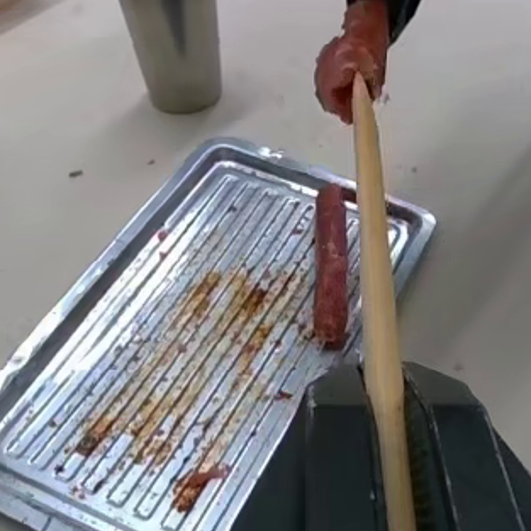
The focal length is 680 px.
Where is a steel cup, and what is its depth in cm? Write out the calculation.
Location: (167, 21)
Endpoints: (128, 26), (218, 23)
Apparent span = sqrt((218 - 128)^2 + (26 - 23)^2) = 90 px
Physical span ≈ 5.2 cm
Depth = focal length * physical span / apparent span = 680 * 5.2 / 90 = 39.3 cm
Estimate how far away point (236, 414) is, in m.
0.288
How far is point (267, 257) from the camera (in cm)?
34.1
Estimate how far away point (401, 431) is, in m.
0.082
